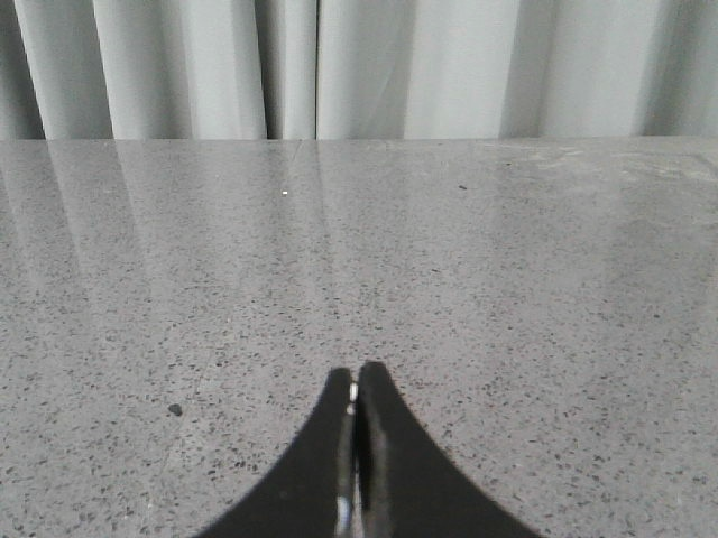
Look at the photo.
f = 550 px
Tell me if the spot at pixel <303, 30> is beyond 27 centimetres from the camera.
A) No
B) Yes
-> B)
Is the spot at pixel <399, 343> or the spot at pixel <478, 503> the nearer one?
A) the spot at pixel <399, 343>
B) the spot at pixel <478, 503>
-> B)
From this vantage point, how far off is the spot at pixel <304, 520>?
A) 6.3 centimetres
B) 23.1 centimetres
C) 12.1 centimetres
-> A)
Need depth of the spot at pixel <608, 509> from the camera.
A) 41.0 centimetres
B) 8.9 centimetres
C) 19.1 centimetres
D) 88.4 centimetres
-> C)
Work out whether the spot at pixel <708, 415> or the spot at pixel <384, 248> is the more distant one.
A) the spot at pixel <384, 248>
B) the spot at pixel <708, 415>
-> A)
